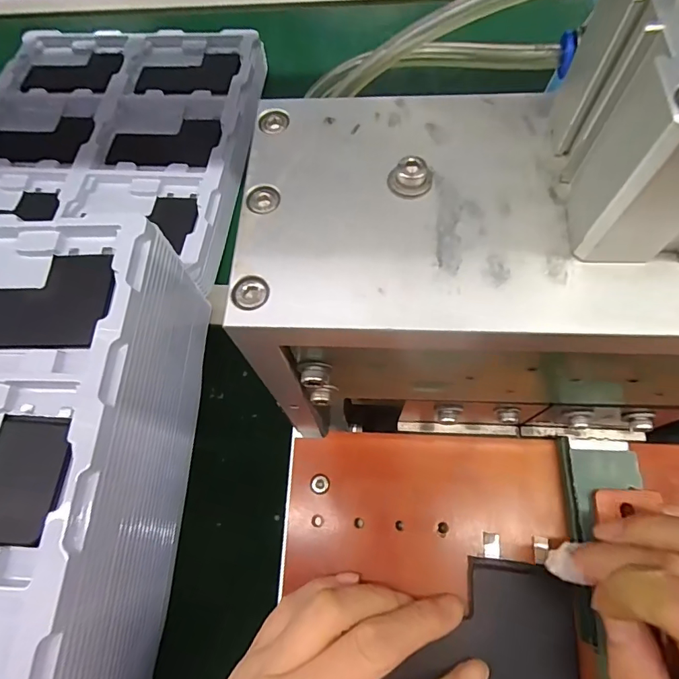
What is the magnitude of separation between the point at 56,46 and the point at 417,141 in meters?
0.576

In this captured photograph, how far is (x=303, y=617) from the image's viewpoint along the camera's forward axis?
0.564ft

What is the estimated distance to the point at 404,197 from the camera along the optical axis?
122 mm

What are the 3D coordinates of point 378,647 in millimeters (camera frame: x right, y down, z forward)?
(14, 114, 165)

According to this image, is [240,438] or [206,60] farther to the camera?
[206,60]

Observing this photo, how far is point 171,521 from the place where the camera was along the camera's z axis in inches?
12.18

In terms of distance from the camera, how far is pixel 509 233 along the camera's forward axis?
0.379 ft

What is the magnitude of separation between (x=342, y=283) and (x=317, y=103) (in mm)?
63

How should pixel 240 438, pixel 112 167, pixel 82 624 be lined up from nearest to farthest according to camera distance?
pixel 82 624, pixel 240 438, pixel 112 167

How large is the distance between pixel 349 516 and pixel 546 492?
0.095m

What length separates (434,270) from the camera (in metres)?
0.112

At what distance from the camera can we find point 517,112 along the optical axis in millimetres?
130

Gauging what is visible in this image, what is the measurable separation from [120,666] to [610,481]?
0.904 feet

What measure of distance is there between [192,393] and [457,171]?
0.911 feet

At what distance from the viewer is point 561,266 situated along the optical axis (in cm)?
11.1

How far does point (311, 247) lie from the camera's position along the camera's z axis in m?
0.117

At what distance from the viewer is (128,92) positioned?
45.9 centimetres

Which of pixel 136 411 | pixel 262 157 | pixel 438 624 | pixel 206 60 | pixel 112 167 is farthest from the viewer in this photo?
pixel 206 60

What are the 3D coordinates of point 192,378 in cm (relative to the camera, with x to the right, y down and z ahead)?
(-11.4, 3.0, 34.2)

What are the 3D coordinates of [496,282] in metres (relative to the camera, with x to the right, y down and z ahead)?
(0.039, -0.014, 0.110)

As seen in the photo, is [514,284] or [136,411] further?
[136,411]

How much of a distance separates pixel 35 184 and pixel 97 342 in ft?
0.904

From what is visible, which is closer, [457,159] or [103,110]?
[457,159]
